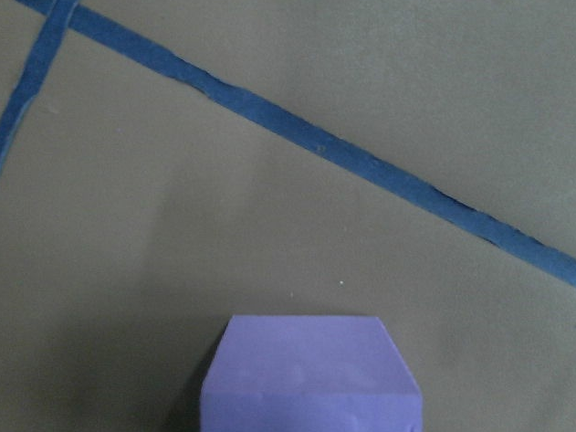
1. Report the point-to-point distance between the spot at [551, 236] and the spot at [532, 174].
A. 1.6 centimeters
B. 2.6 centimeters
C. 4.2 centimeters
B.
2. How far off is the spot at [131, 14] from whoever took this picture?
A. 11.2 centimeters
B. 23.9 centimeters
C. 16.3 centimeters
D. 7.6 centimeters
C.
3. Estimate, in the real 3D scene, the distance from the spot at [435, 79] to the spot at [421, 336].
A. 10.4 centimeters
B. 21.3 centimeters
C. 43.5 centimeters
D. 5.1 centimeters
A.
